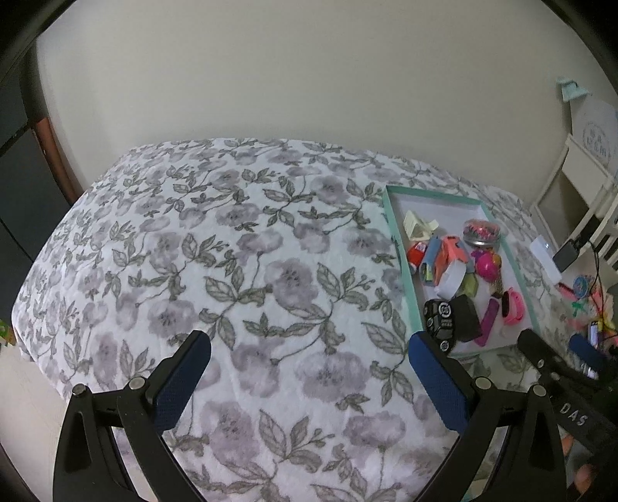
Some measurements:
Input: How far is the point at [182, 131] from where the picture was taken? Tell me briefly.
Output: Approximately 22.1in.
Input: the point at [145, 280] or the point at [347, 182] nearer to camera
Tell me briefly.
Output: The point at [145, 280].
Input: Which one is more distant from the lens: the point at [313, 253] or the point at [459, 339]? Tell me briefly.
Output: The point at [313, 253] is the farther one.
